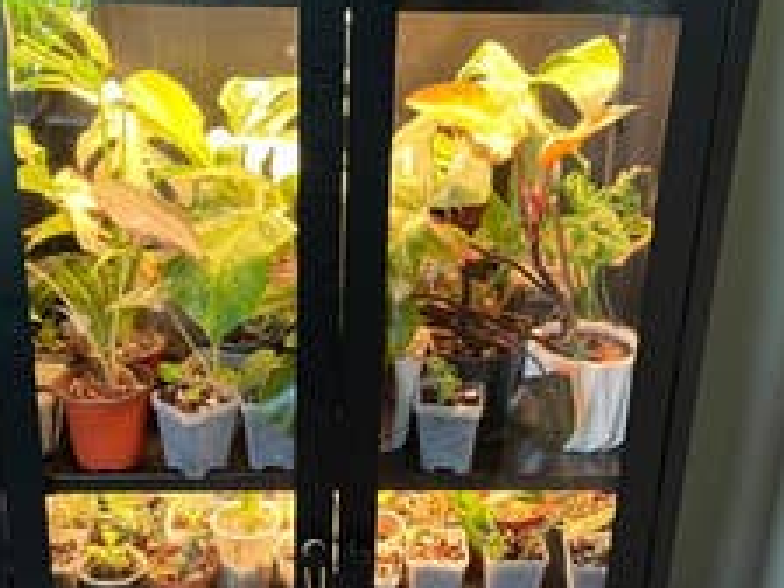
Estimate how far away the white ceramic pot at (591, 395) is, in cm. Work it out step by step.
Edges: (582, 320), (582, 454)
Real span ~ 14.2 cm
Apparent span = 454 - 320 = 134 px
Focal length ~ 1170 px
Distance = focal length * real span / apparent span = 1170 * 14.2 / 134 = 124.0 cm
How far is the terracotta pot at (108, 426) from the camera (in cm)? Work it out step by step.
Edges: (89, 383), (89, 473)
Real span ~ 9.3 cm
Apparent span = 473 - 383 = 90 px
Distance = focal length * real span / apparent span = 1170 * 9.3 / 90 = 120.9 cm
